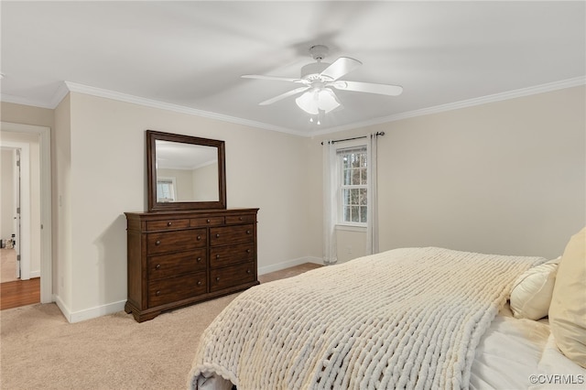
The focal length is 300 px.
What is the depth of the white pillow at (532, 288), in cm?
136.6
